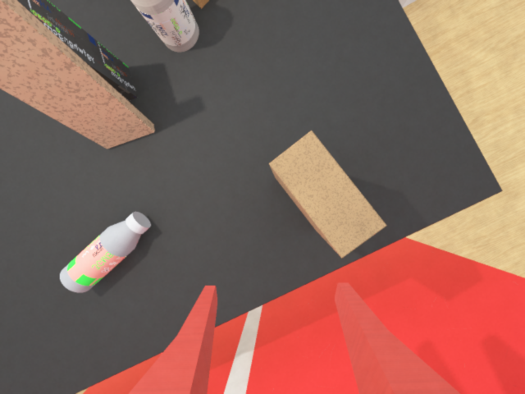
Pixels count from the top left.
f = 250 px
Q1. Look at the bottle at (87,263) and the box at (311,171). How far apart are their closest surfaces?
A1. about 0.19 m

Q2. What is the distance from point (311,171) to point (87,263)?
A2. about 0.32 m

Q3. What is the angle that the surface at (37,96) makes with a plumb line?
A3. about 15°

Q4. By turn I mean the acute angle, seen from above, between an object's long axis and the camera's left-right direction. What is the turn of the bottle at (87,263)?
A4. about 41°

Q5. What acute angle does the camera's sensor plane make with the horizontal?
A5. about 5°

